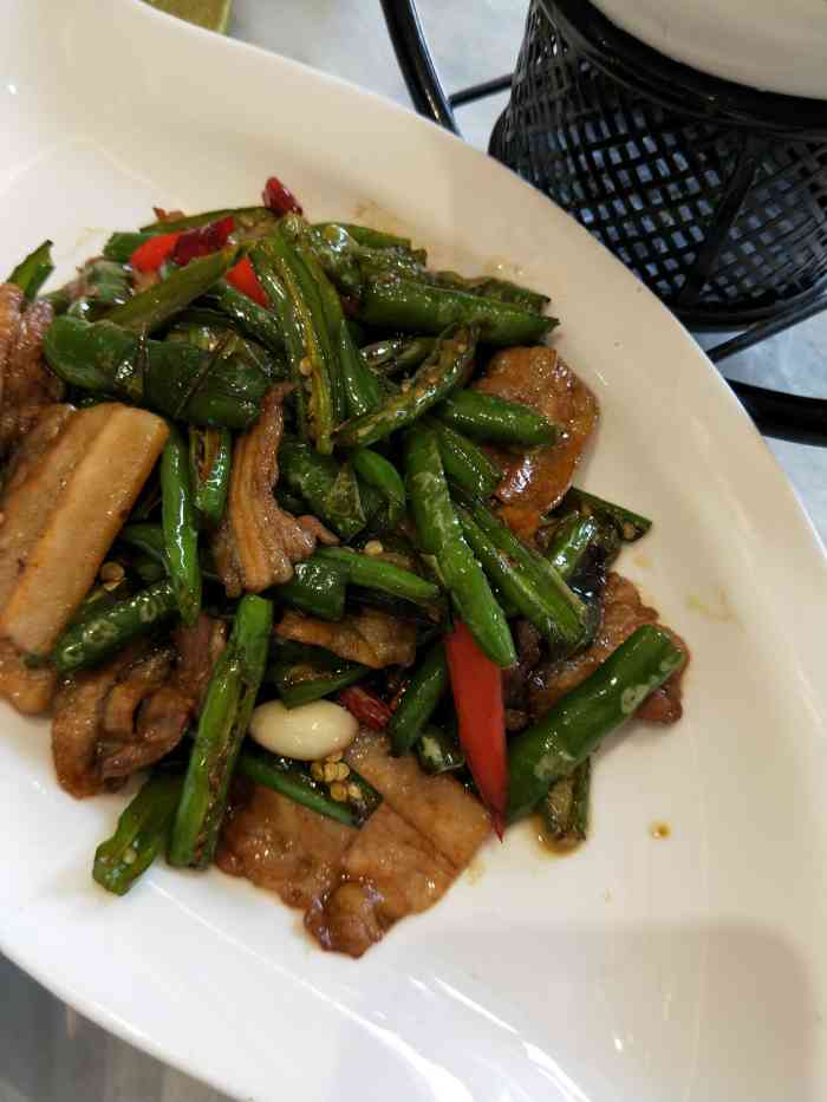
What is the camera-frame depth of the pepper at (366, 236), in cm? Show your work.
Edge pixels: (314, 234), (410, 241)
Physical size across the view ≈ 3.5 cm
Size in the image = √((410 − 314)² + (241 − 234)²) = 96 px
Focal length ≈ 800 px
Depth = focal length × physical size / size in the image = 800 × 3.5 / 96 = 29.2 cm
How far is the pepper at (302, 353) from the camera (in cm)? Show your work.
Edge pixels: (269, 236), (332, 450)
Physical size across the view ≈ 6.9 cm
Size in the image = √((332 − 269)² + (450 − 236)²) = 223 px
Depth = focal length × physical size / size in the image = 800 × 6.9 / 223 = 24.8 cm
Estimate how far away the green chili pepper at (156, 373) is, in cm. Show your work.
Edge pixels: (43, 344), (262, 404)
Physical size across the view ≈ 6.8 cm
Size in the image = √((262 − 43)² + (404 − 344)²) = 227 px
Depth = focal length × physical size / size in the image = 800 × 6.8 / 227 = 24.0 cm
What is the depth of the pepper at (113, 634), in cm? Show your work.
Edge pixels: (51, 660), (172, 591)
Physical size across the view ≈ 3.9 cm
Size in the image = √((172 − 51)² + (660 − 591)²) = 139 px
Depth = focal length × physical size / size in the image = 800 × 3.9 / 139 = 22.4 cm
